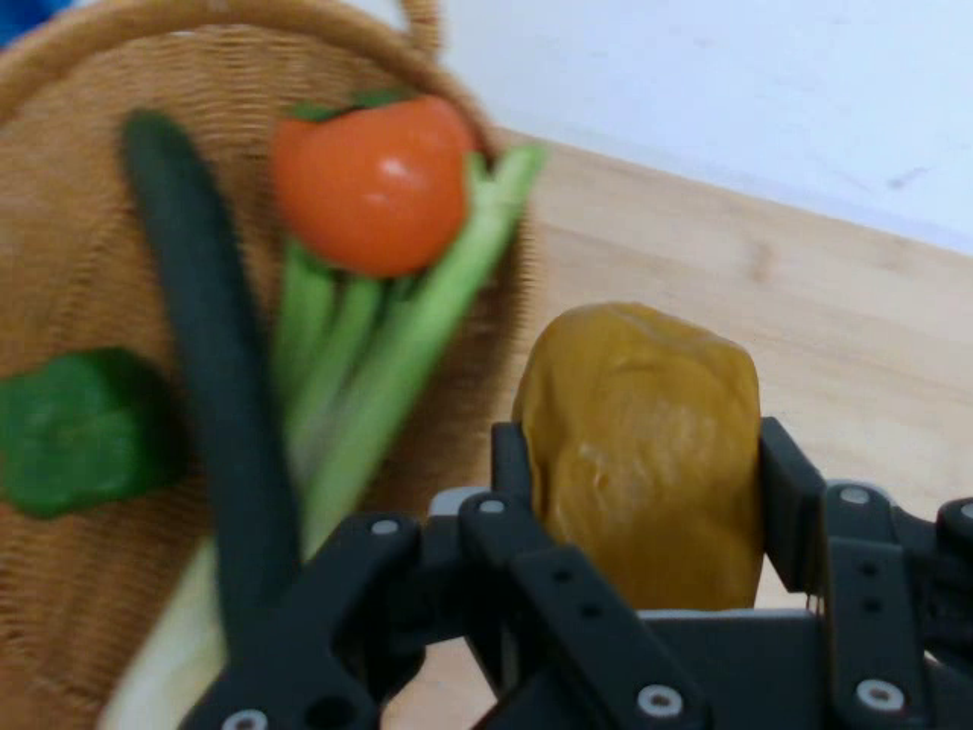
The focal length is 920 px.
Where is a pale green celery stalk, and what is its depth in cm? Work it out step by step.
Position in the image: (383, 391)
Endpoints: (304, 537), (521, 146)
Size in pixels = √((521 - 304)² + (537 - 146)²) = 447 px
Physical size ≈ 18.1 cm
Distance = focal length × physical size / size in pixels = 920 × 18.1 / 447 = 37.3 cm
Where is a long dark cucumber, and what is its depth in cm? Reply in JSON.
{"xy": [187, 221], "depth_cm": 40.0}
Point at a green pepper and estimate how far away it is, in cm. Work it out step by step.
Position in the image: (93, 434)
Endpoints: (65, 356), (102, 502)
Size in pixels = √((102 - 65)² + (502 - 356)²) = 151 px
Physical size ≈ 5.8 cm
Distance = focal length × physical size / size in pixels = 920 × 5.8 / 151 = 35.3 cm
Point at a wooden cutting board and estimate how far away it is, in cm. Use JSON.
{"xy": [853, 315], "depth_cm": 45.5}
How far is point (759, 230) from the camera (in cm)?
46.6
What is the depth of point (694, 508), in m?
0.17
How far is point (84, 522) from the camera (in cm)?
42.1
